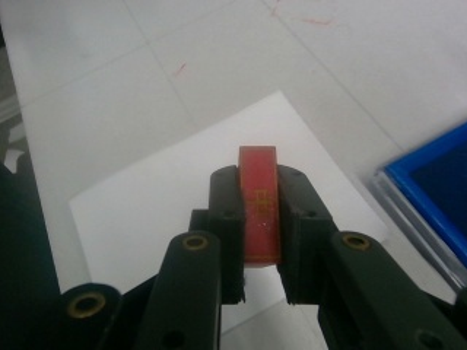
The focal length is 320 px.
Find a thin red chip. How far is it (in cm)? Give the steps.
Position in the image: (256, 156)
Edge pixels: (257, 145), (262, 265)
Size in pixels = sqrt((262 - 257)^2 + (265 - 145)^2) = 120 px
Actual size ≈ 3.5 cm
Depth = focal length * actual size / size in pixels = 320 * 3.5 / 120 = 9.3 cm
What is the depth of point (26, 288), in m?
0.17
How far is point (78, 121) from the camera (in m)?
0.22
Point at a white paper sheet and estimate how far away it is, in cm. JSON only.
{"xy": [132, 210], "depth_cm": 18.2}
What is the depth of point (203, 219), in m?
0.09
